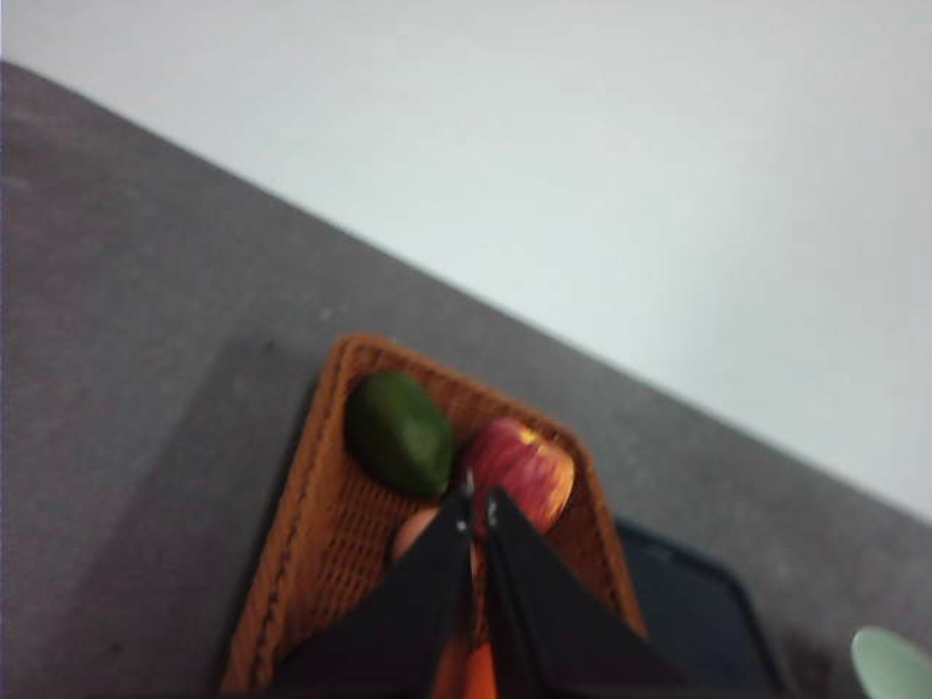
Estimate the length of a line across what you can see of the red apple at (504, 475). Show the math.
Real span ≈ 6.8 cm
Endpoints: (460, 475), (573, 475)
Apparent span = 573 − 460 = 113 px
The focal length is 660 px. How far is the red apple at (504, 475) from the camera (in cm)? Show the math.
Depth = focal length × real span / apparent span = 660 × 6.8 / 113 = 39.7 cm
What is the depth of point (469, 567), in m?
0.104
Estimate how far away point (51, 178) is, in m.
0.502
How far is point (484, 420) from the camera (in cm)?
45.6
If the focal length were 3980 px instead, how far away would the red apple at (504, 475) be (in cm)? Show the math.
Depth = focal length × real span / apparent span = 3980 × 6.8 / 113 = 239.5 cm
